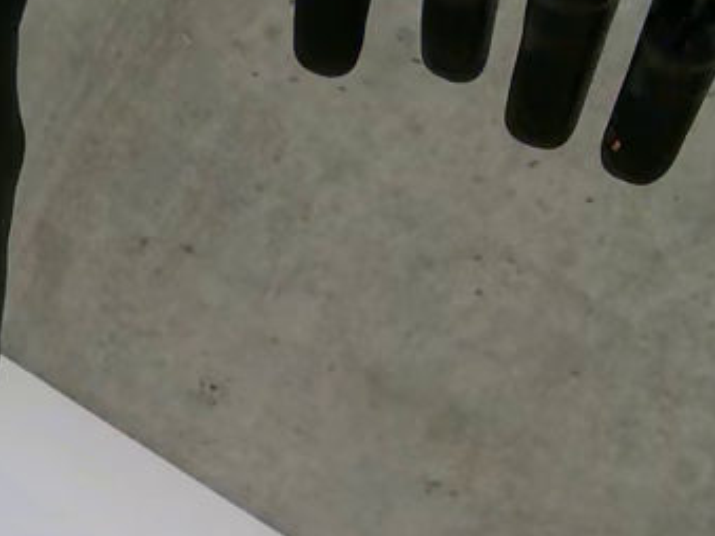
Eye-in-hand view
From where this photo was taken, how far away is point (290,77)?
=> I'd say 67.5 centimeters.
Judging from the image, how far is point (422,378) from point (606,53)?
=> They're about 28.5 centimeters apart.
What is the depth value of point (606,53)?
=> It's roughly 64.9 centimeters from the lens.
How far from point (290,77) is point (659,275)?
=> approx 32.8 centimeters
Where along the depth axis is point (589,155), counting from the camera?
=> I'd say 65.6 centimeters.
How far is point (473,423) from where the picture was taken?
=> 67.7 centimeters, roughly.
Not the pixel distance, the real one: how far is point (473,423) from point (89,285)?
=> Somewhere around 34.3 centimeters.
